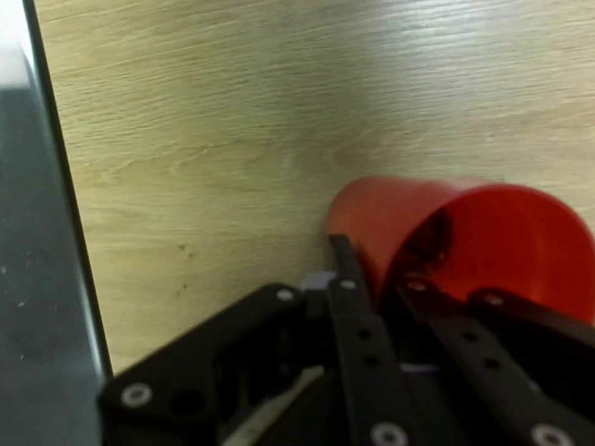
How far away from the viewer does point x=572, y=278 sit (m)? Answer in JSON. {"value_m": 0.161}
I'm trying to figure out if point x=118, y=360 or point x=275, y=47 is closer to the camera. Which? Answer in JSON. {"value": "point x=275, y=47"}
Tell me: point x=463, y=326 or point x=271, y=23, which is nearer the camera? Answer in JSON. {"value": "point x=463, y=326"}
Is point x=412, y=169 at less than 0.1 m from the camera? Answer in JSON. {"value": false}
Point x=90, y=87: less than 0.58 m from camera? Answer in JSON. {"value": true}
